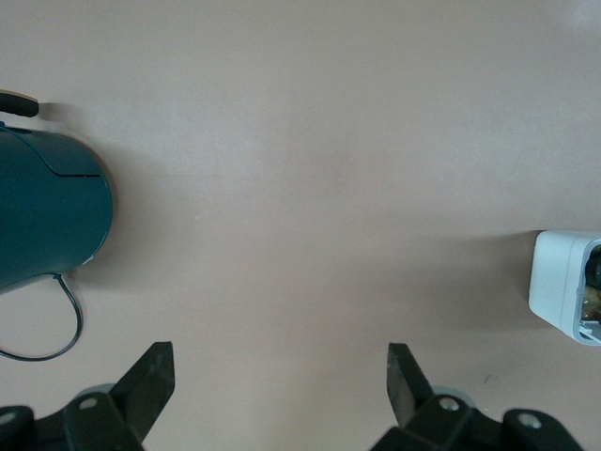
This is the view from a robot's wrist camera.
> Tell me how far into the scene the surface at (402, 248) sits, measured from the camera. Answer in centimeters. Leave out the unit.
60.3
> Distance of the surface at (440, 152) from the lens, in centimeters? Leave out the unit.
58.1
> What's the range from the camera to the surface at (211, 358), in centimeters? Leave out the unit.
63.5
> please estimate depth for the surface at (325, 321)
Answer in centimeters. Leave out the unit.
62.2
